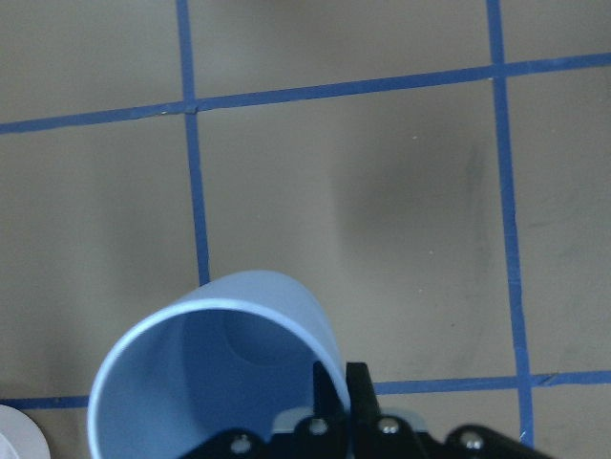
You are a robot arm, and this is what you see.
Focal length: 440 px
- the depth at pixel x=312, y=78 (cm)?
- 35 centimetres
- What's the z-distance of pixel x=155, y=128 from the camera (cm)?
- 36 centimetres
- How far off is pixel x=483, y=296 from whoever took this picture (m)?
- 0.34 metres
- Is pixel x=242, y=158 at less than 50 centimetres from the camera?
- Yes
